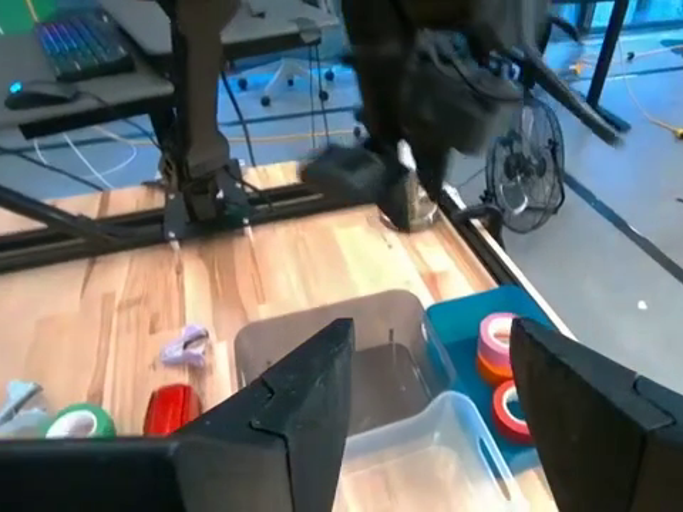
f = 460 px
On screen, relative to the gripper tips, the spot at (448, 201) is higher.
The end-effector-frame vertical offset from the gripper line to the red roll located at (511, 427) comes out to 26.3cm down.
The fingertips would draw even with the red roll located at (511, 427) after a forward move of 26.9cm.
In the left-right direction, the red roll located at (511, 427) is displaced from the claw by 10.3cm to the right.
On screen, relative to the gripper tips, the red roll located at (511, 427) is lower.
